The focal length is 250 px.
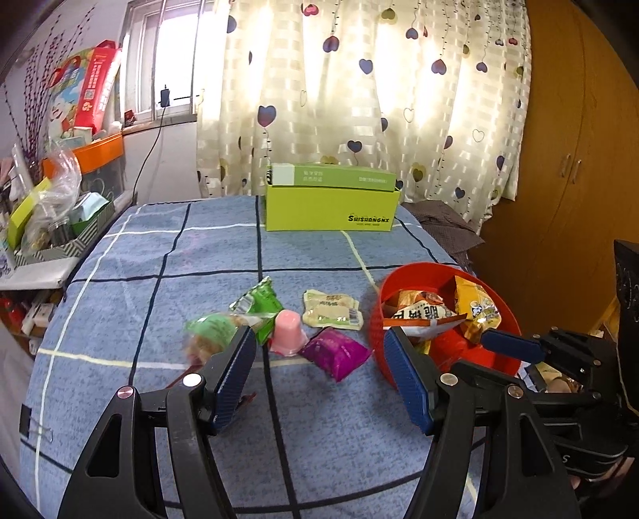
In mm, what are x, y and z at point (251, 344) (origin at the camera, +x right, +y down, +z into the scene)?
(-31, 36, 110)

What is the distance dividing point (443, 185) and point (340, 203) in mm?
667

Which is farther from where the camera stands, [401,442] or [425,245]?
[425,245]

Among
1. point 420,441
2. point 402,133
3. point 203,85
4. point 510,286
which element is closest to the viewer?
point 420,441

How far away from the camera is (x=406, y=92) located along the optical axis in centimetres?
59.4

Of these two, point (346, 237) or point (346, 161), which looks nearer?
point (346, 237)

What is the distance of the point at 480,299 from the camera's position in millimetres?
271

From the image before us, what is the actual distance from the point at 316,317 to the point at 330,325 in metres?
0.021

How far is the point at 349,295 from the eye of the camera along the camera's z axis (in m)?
0.347

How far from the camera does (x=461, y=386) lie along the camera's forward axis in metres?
0.068

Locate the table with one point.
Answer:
(160, 256)

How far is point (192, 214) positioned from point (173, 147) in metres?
0.361

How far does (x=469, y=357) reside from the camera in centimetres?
26.7

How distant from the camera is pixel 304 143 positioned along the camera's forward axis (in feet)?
2.207

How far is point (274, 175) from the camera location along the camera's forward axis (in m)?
0.406

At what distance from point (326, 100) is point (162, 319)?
732 mm

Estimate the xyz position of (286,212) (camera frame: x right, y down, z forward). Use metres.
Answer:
(-0.059, -0.105, 0.454)

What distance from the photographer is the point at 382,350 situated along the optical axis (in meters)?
0.251
